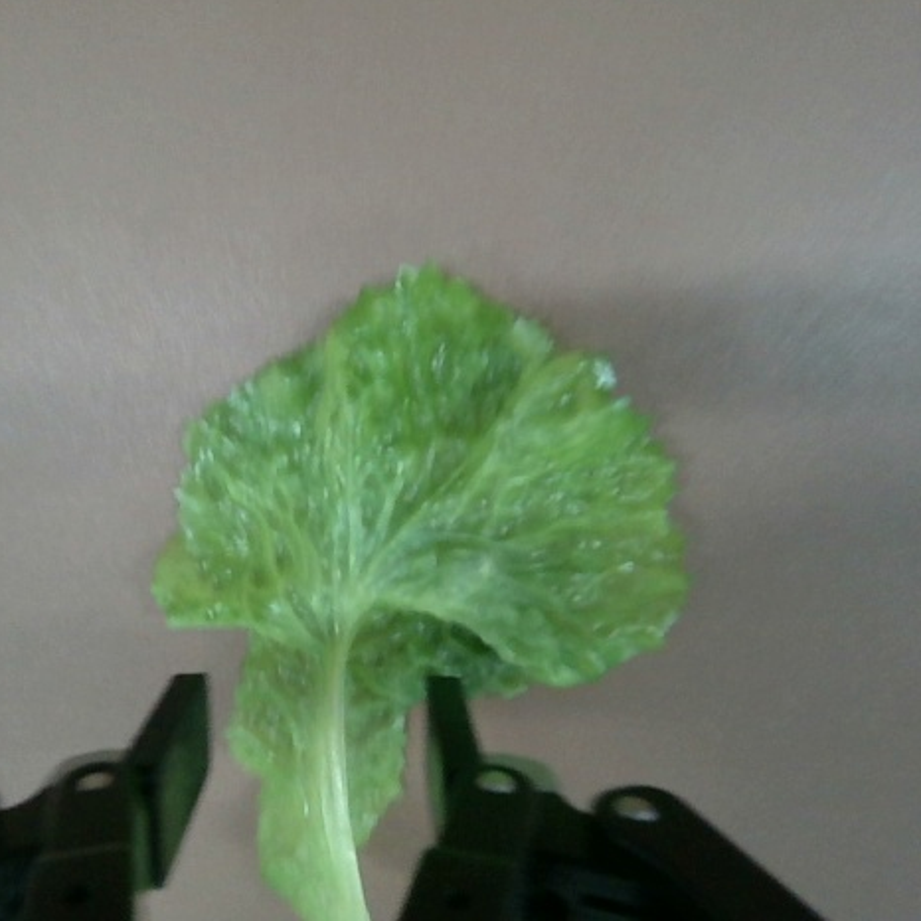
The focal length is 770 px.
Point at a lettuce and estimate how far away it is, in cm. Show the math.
Location: (431, 495)
Opposite edges: (233, 714), (605, 363)
Size in the image = sqrt((605 - 233)^2 + (714 - 363)^2) = 511 px
True size ≈ 13.4 cm
Distance from the camera = focal length * true size / size in the image = 770 * 13.4 / 511 = 20.2 cm
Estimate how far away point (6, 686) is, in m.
0.22
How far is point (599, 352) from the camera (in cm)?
19.5
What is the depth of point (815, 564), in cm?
19.7
